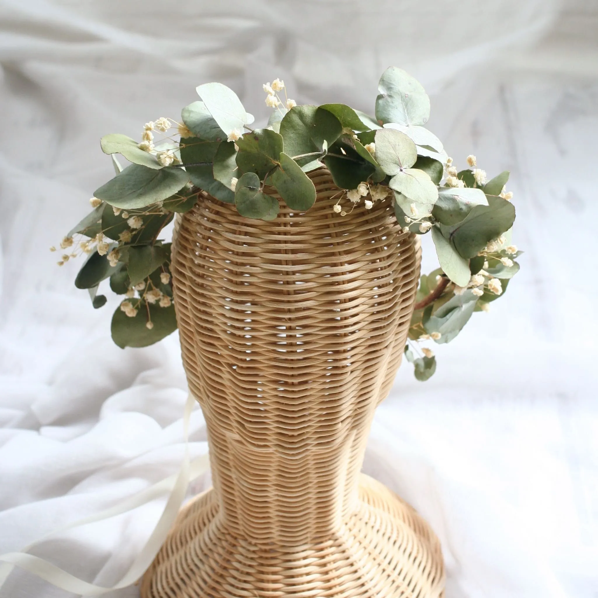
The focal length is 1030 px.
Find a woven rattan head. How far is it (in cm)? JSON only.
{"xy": [292, 351], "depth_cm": 64.8}
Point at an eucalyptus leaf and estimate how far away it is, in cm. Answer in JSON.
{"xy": [141, 187], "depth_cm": 62.9}
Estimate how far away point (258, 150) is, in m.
0.609
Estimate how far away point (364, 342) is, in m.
0.663
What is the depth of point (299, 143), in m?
0.619
